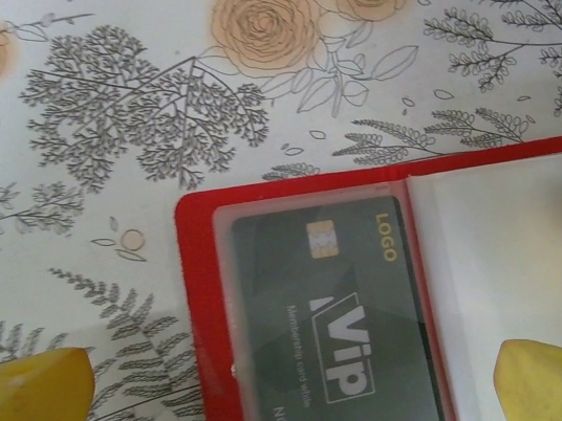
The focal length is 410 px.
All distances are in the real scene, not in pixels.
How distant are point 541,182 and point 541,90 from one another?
0.035 meters

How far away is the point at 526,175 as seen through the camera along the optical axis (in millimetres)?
141

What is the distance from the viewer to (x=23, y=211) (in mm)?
137

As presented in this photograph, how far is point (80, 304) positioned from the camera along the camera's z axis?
13.3cm

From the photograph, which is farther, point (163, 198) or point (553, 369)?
point (163, 198)

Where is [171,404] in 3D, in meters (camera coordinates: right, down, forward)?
(-0.035, 0.062, 0.128)

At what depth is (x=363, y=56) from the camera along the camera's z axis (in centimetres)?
14.7

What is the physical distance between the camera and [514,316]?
133 mm

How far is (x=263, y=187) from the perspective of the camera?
5.37 inches

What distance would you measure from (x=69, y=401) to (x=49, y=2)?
0.138 m

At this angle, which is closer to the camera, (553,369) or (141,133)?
(553,369)

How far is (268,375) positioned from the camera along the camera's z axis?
12.5 cm

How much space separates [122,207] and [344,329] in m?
0.083

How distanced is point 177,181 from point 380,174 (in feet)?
0.225

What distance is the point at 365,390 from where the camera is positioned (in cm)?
12.4

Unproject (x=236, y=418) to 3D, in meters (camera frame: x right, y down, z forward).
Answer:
(-0.014, 0.064, 0.125)

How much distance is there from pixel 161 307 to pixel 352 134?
3.42 inches

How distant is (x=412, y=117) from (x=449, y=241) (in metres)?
0.045

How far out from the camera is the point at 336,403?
0.123 meters

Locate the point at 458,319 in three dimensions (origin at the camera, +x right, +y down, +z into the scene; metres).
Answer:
(0.059, 0.036, 0.133)

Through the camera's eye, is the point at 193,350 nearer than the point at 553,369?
No
